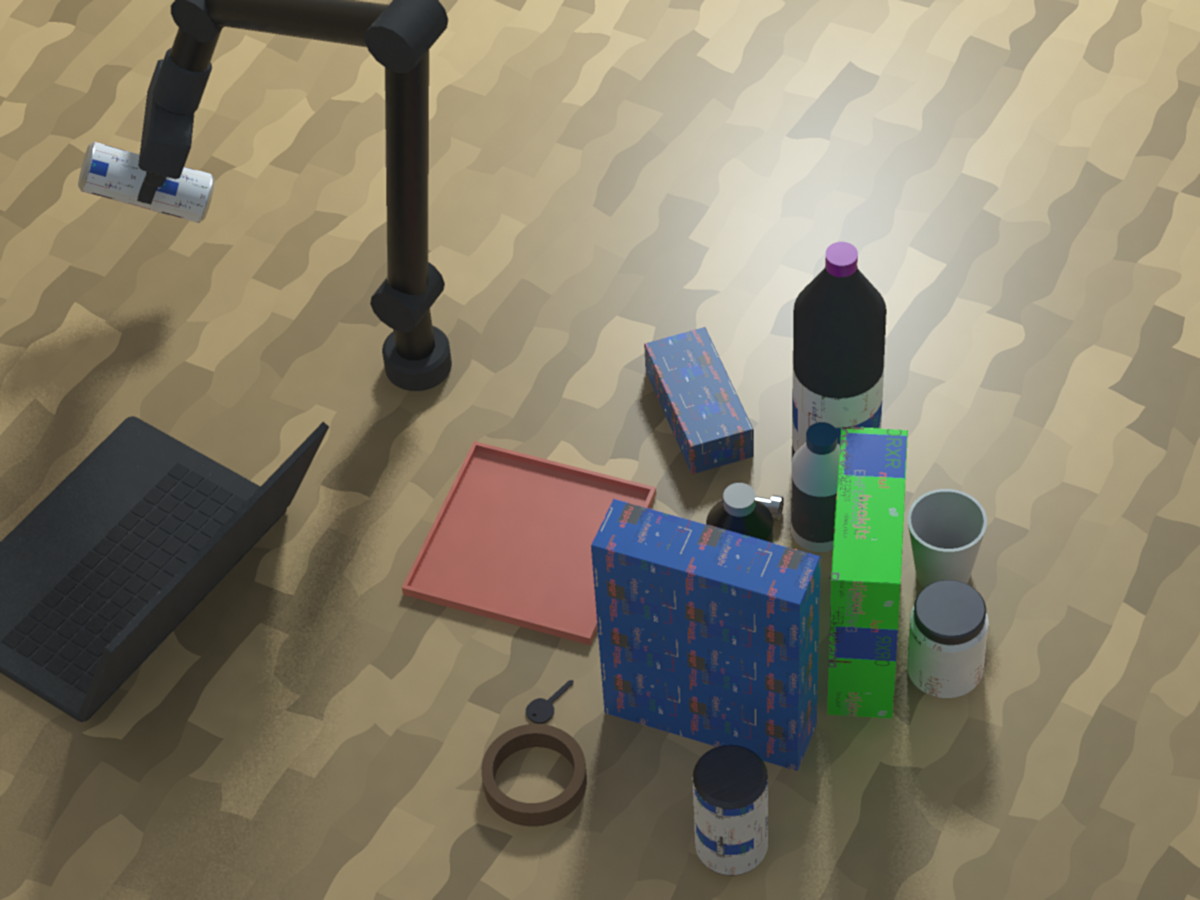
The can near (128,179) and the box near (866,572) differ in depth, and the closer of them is the box.
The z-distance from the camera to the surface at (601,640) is 2.55 metres.
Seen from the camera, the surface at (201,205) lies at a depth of 2.93 metres.
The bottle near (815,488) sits 2.68 metres from the camera.
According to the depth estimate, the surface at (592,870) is 2.54 metres from the camera.
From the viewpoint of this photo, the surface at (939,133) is 3.11 metres away.
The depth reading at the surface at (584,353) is 2.93 metres.
